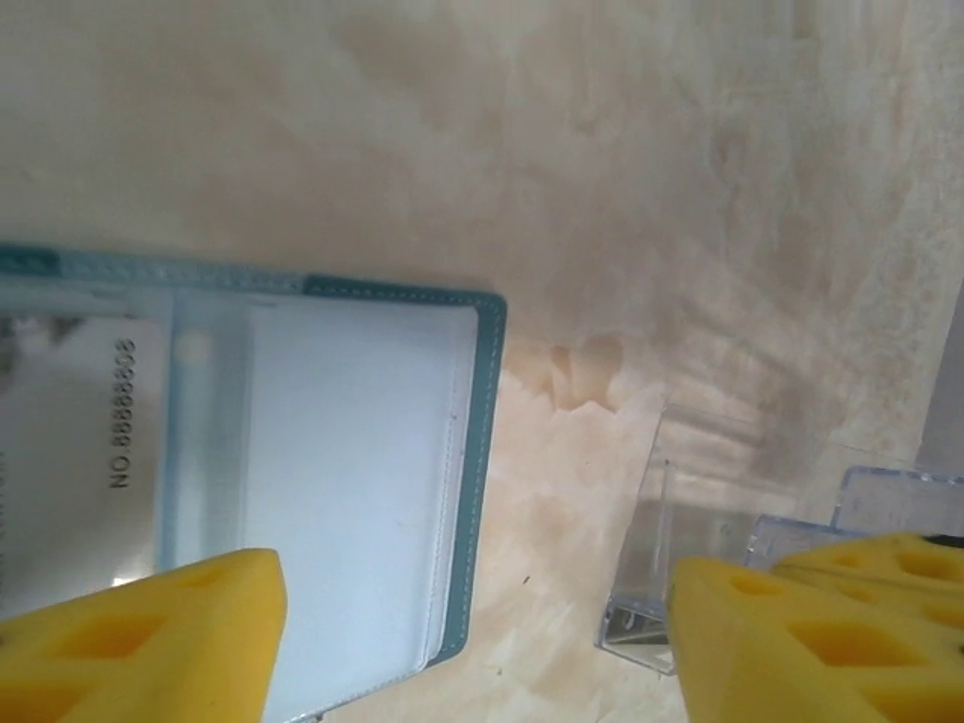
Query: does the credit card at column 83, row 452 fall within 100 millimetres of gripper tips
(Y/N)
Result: Y
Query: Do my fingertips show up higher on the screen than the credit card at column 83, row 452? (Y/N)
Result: N
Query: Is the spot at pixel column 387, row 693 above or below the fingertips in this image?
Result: below
